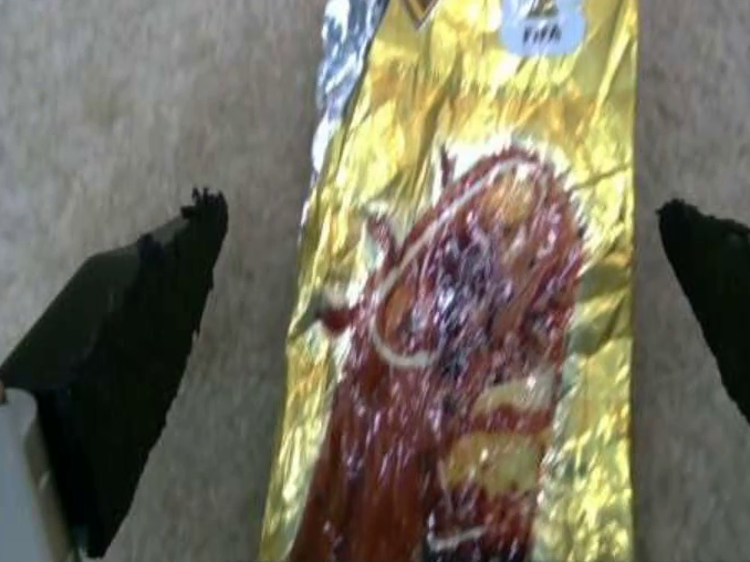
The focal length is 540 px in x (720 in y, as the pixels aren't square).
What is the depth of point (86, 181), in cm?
13.0
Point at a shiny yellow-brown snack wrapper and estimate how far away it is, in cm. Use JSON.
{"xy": [456, 426], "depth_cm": 11.0}
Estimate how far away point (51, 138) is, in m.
0.13
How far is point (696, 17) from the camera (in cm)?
15.3
